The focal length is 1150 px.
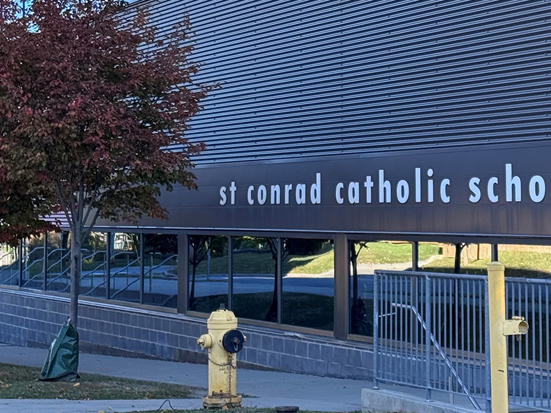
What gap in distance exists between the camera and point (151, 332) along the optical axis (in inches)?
721

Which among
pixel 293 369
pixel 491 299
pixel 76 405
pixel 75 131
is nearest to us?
pixel 491 299

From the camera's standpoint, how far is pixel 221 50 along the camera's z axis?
17.1 metres

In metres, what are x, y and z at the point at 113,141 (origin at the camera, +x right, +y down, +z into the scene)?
(-1.84, -0.74, 13.31)

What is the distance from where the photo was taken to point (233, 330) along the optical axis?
1014 centimetres

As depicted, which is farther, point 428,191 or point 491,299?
point 428,191

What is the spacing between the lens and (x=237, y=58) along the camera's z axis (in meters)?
16.7

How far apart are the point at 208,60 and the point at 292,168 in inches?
119

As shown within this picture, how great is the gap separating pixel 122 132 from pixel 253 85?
3152 mm

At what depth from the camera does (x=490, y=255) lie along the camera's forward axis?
1224 cm

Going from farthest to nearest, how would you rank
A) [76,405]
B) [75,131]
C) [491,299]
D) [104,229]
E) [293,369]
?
[104,229]
[293,369]
[75,131]
[76,405]
[491,299]

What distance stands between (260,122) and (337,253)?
252 centimetres

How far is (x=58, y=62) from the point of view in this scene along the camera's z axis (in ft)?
43.7

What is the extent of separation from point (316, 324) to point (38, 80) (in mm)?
4757

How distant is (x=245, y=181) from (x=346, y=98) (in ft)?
8.09

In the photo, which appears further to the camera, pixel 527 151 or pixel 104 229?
pixel 104 229

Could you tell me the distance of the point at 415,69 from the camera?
1326 centimetres

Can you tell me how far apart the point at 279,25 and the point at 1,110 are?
4.32 metres

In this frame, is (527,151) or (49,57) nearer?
(527,151)

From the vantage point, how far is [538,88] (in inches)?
447

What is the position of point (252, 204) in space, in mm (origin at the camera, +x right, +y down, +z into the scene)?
(-316, -24, 15996)

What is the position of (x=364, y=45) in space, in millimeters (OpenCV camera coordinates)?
(1103, -1991, 14145)

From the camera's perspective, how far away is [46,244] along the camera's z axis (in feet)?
72.6
